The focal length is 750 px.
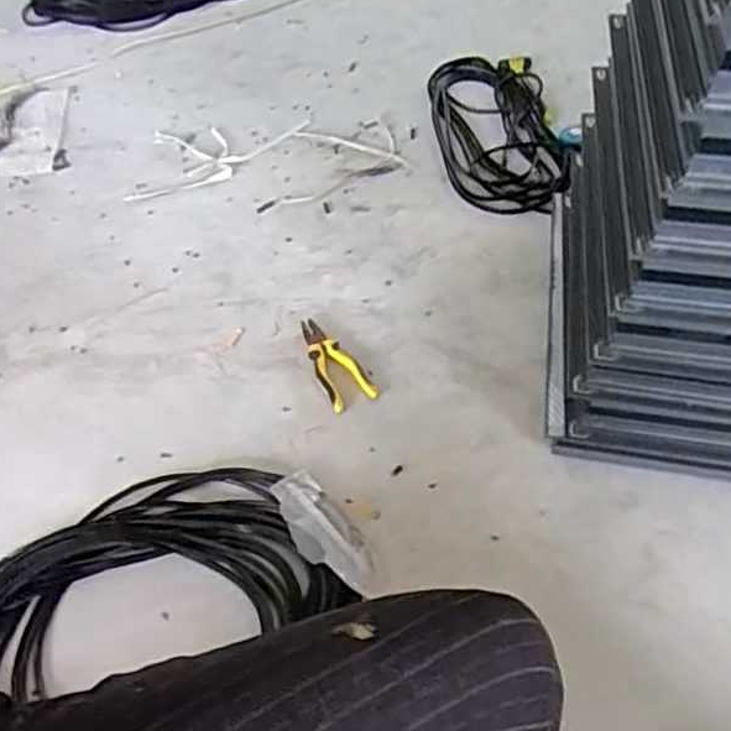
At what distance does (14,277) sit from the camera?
1276mm

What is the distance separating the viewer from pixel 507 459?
42.52 inches

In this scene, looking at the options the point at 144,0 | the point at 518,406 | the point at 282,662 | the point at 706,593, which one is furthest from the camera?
the point at 144,0

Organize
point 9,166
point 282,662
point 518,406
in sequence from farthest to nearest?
point 9,166
point 518,406
point 282,662

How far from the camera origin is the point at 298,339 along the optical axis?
4.008 feet

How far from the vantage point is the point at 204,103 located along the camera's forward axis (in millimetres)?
1593

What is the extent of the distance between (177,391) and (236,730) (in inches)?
32.24

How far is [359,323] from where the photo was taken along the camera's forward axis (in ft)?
4.084

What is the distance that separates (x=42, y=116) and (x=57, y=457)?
826 millimetres

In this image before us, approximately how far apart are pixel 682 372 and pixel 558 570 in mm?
290

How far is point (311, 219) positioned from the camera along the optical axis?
1.399m

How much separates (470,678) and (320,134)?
4.467 ft

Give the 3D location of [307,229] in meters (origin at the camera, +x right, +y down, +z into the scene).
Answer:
(-0.108, -0.251, 1.381)

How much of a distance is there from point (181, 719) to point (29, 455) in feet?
2.571

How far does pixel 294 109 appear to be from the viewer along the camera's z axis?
1.625 m

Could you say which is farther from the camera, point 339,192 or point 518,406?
point 339,192

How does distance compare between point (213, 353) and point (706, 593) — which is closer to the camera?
point (706, 593)

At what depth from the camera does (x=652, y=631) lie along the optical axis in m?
0.922

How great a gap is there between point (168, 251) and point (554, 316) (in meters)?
0.664

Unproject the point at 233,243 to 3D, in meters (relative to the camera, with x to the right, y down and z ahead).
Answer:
(-0.240, -0.222, 1.352)

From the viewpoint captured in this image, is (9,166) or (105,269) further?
(9,166)

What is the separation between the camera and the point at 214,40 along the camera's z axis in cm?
171.3

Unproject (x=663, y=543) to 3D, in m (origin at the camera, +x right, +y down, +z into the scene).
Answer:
(0.386, 0.231, 0.993)
